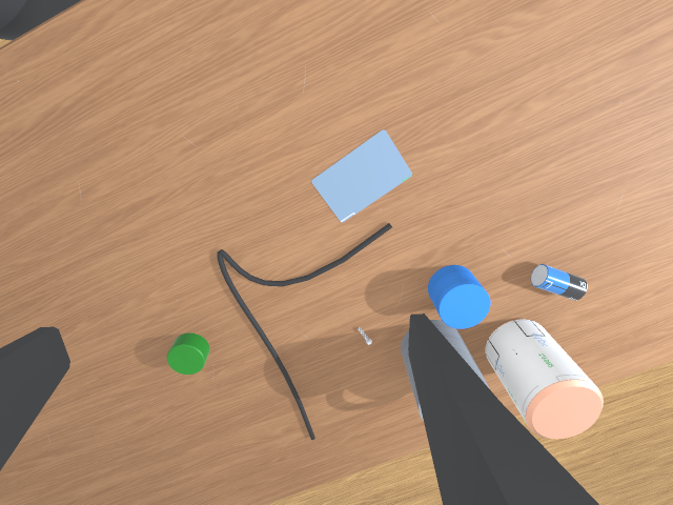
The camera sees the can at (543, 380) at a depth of 0.38 m.
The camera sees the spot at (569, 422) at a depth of 0.38 m.
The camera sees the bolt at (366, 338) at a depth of 0.46 m.
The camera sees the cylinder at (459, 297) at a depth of 0.40 m.
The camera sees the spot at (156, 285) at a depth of 0.43 m.
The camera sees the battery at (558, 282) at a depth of 0.42 m.
